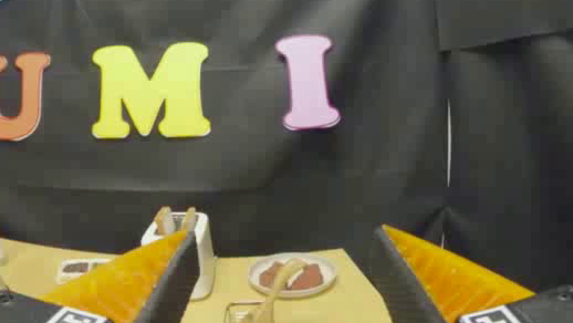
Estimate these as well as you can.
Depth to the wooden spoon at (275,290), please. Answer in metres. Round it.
0.55
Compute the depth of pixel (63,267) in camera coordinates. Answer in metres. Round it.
0.75
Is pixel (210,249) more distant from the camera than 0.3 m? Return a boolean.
True
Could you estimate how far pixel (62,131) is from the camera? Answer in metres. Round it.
0.92
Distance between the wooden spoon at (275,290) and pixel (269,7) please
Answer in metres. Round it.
0.88
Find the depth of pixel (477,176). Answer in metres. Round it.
1.01
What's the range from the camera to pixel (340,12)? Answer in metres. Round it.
1.01
